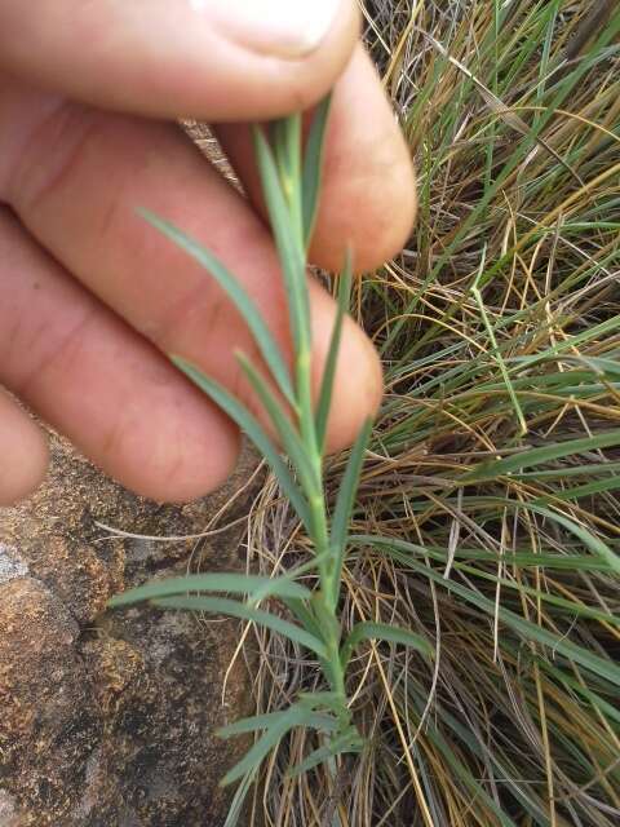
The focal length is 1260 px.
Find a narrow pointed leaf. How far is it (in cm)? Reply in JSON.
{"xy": [284, 243], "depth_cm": 20.7}
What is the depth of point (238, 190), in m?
0.27
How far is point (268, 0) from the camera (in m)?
0.23
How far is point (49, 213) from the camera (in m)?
0.28
